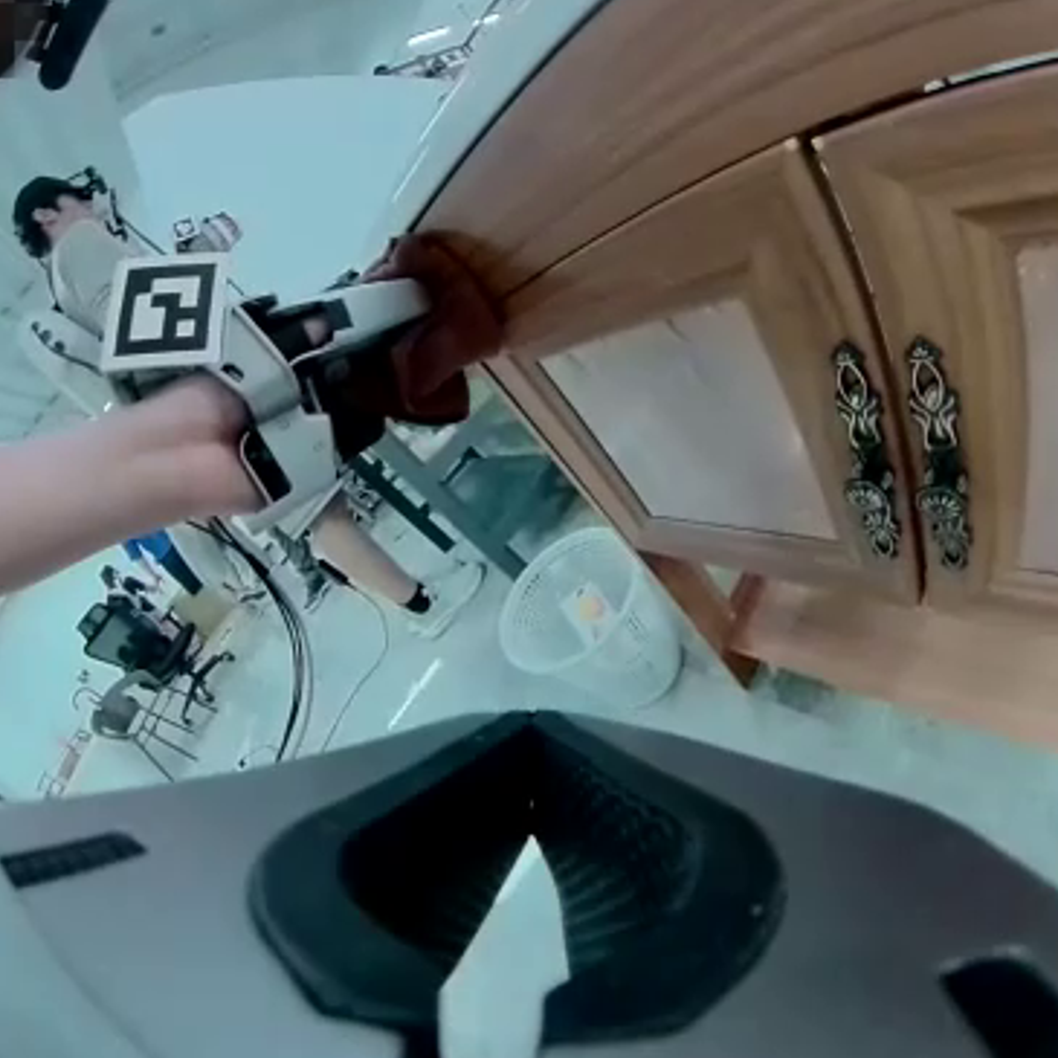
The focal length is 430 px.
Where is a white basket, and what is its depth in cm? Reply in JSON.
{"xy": [624, 653], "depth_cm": 66.0}
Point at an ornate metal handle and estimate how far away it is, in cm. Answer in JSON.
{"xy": [871, 488], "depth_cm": 19.0}
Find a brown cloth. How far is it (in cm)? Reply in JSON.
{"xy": [413, 378], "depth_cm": 26.5}
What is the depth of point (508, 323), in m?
0.284
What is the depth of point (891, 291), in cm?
12.1
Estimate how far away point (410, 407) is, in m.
0.276
